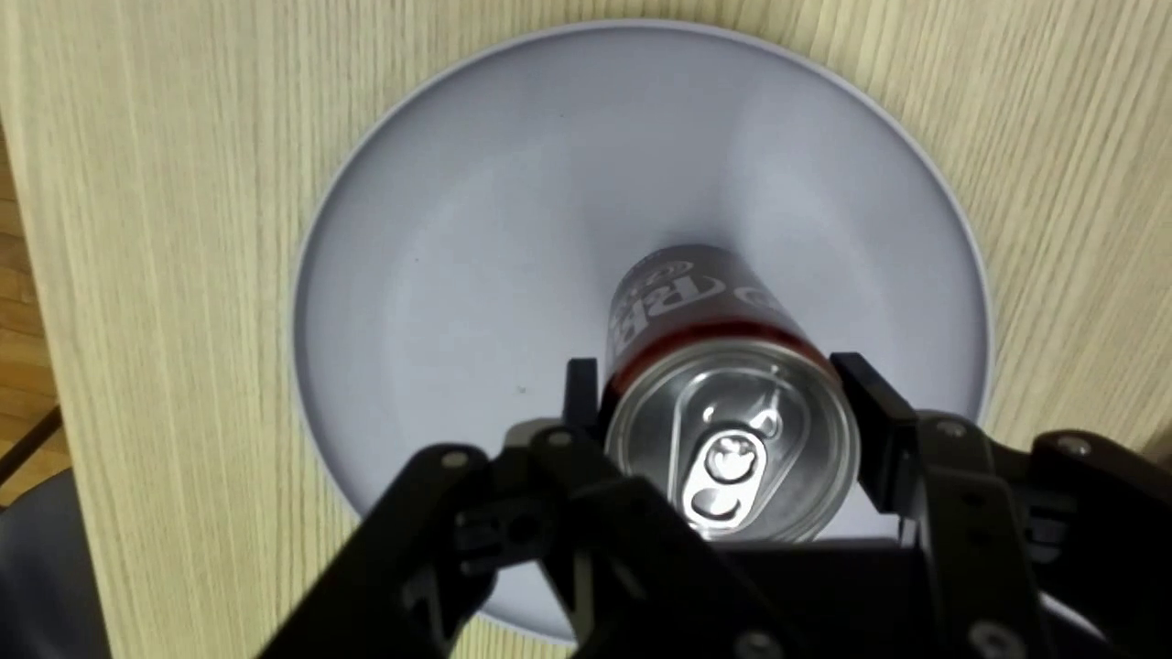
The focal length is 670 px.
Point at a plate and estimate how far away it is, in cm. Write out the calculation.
Pixel: (620, 138)
Edges: (294, 296), (950, 194)
Size in the image = √((950 − 294)² + (296 − 194)²) = 664 px
Real size ≈ 23.7 cm
Depth = focal length × real size ÷ size in the image = 670 × 23.7 ÷ 664 = 23.9 cm
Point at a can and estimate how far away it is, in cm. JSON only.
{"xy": [726, 408], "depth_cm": 14.1}
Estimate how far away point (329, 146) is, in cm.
24.8
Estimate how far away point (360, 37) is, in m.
0.232
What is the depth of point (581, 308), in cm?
26.1
